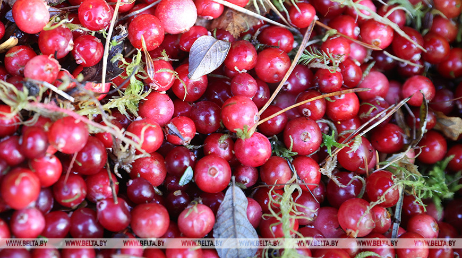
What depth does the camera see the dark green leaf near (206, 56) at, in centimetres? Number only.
16.7
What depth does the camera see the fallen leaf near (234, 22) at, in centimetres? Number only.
18.0
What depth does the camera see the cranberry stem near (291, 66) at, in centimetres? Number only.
17.5
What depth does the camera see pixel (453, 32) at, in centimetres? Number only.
20.9
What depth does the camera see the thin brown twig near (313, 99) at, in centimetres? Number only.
17.1
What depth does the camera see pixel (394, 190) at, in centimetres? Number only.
16.3
